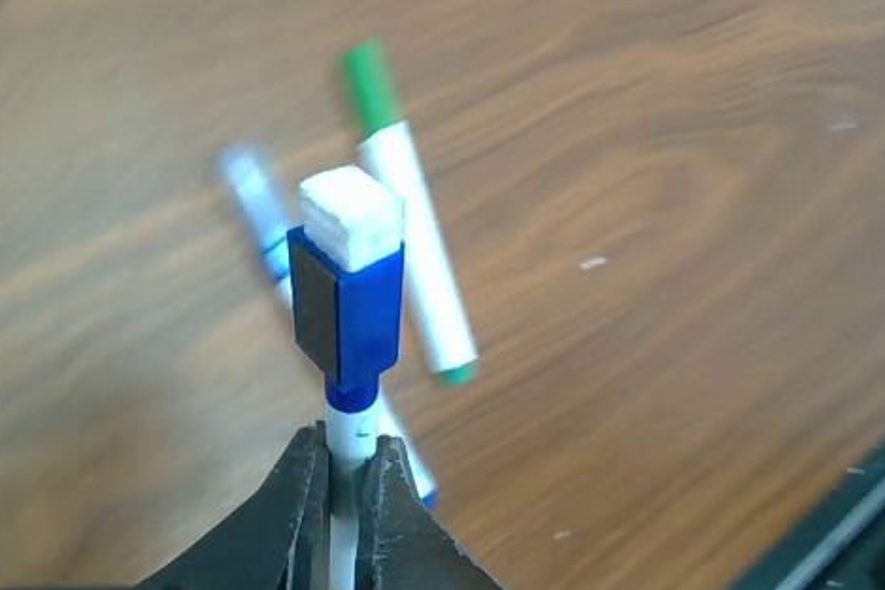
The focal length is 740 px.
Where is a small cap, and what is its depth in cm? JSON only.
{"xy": [365, 65], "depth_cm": 25.4}
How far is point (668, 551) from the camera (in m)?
0.31
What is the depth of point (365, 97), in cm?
25.5
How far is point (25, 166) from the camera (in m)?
0.21
